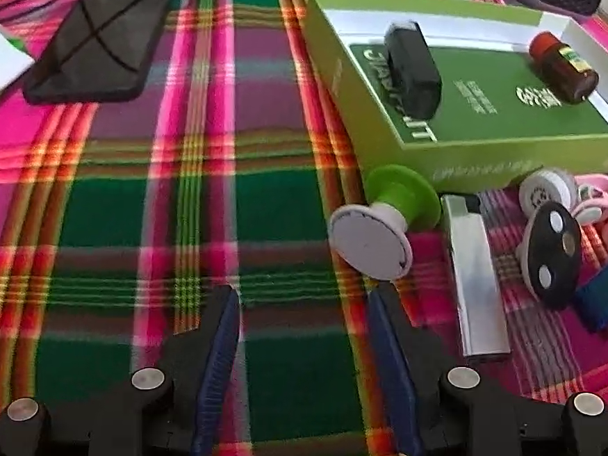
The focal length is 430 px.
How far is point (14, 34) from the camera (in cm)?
24.9
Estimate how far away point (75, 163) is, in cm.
18.2
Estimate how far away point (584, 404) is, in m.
0.06
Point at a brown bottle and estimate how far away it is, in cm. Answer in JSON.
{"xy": [565, 65], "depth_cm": 25.1}
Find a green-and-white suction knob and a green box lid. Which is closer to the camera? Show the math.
Green-and-white suction knob: at (385, 222), depth ≈ 14.0 cm
Green box lid: at (482, 159), depth ≈ 17.8 cm
Comparison: 14.0 < 17.8
Closer to the camera: green-and-white suction knob
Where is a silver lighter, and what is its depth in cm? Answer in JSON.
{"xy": [475, 277], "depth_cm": 15.5}
